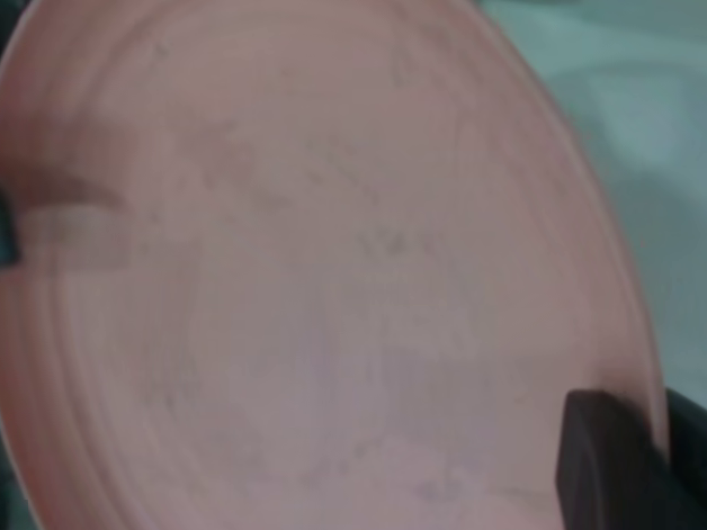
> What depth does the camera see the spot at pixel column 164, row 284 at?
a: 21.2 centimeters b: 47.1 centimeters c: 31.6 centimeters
a
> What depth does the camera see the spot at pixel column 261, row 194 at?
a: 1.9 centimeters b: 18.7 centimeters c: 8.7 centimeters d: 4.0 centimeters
b
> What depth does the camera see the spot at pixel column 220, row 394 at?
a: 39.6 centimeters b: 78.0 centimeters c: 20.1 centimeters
c
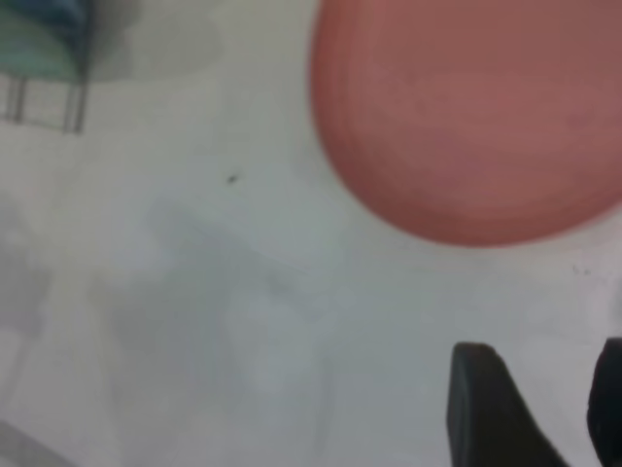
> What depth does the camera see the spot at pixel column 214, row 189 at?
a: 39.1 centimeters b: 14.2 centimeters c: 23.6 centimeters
a
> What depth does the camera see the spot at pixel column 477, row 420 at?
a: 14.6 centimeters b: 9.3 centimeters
b
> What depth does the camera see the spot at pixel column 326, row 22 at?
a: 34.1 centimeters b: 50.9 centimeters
a
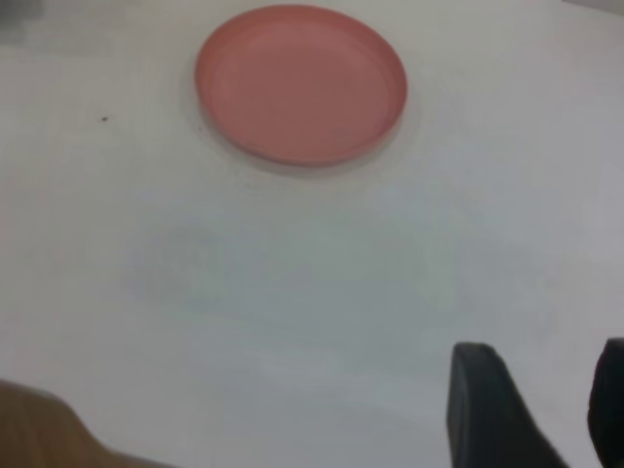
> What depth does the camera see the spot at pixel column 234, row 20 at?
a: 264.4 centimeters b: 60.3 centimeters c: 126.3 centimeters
b
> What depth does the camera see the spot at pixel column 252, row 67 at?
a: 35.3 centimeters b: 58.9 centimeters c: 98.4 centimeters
b
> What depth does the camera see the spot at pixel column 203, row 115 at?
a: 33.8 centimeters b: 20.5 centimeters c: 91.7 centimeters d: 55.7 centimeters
d
